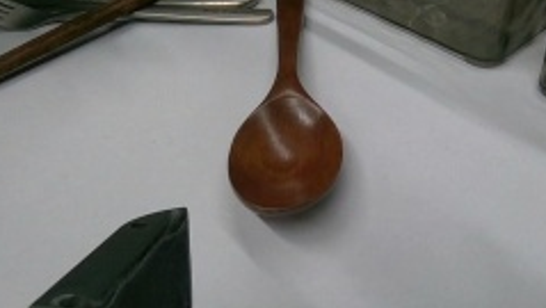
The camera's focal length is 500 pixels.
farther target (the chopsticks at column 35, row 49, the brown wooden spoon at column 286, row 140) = the chopsticks
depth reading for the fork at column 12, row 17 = 30.8 centimetres
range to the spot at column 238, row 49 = 25.6 centimetres
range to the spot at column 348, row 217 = 16.9 centimetres
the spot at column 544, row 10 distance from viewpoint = 21.8 centimetres
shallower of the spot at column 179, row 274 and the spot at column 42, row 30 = the spot at column 179, row 274
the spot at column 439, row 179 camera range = 17.4 centimetres
